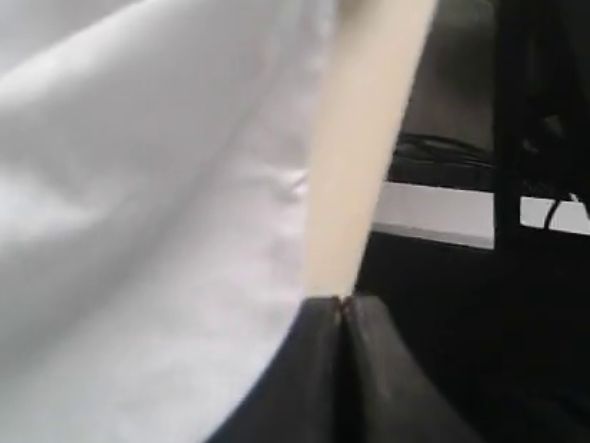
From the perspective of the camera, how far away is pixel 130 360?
237 millimetres

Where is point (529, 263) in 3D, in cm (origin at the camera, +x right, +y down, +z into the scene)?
(14.5, 2.6, 43.0)

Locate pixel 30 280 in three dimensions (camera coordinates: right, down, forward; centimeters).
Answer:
(-8.4, 1.8, 23.4)

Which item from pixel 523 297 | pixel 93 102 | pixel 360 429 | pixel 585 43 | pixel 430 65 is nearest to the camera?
pixel 360 429

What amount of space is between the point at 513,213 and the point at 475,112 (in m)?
0.61

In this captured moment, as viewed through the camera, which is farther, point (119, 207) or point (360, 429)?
point (119, 207)

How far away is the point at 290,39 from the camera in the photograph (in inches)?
9.03

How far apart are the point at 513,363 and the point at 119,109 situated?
276 millimetres

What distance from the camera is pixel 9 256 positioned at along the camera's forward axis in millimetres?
233

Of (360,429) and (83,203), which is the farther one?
(83,203)

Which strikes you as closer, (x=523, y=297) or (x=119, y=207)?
(x=119, y=207)

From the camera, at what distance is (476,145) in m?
0.98

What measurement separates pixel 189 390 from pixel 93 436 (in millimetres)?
31

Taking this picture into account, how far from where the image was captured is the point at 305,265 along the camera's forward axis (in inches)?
9.99

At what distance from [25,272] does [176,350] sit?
0.05 meters

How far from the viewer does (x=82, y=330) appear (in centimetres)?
23.5

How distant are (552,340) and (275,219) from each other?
0.21 metres

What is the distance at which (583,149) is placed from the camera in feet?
1.11

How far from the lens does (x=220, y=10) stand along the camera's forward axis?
8.22 inches

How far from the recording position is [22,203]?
236mm

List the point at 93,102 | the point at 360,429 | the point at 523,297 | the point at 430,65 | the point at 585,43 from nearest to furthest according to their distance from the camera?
the point at 360,429 < the point at 93,102 < the point at 585,43 < the point at 523,297 < the point at 430,65

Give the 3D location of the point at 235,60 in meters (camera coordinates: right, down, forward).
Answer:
(-0.019, -0.050, 0.219)

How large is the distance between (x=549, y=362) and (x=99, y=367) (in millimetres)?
251
